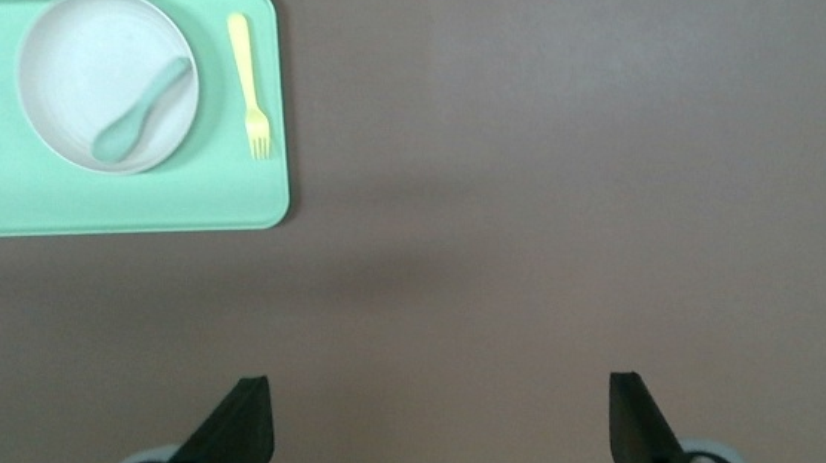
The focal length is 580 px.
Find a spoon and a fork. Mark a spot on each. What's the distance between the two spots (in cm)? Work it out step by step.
Spoon: at (141, 112), depth ~ 63.2 cm
Fork: at (248, 85), depth ~ 62.5 cm
Offset in the image plane ~ 12.6 cm
Depth offset = 63.2 - 62.5 = 0.7 cm
Straight-line distance = sqrt(offset in the image plane**2 + depth offset**2) = sqrt(12.6**2 + 0.7**2) = 12.6 cm
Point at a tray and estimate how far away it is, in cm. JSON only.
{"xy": [179, 193], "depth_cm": 64.5}
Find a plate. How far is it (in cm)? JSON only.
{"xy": [89, 67], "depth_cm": 63.0}
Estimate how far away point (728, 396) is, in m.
0.653
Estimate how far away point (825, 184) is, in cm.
62.1
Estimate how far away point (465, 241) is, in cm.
64.3
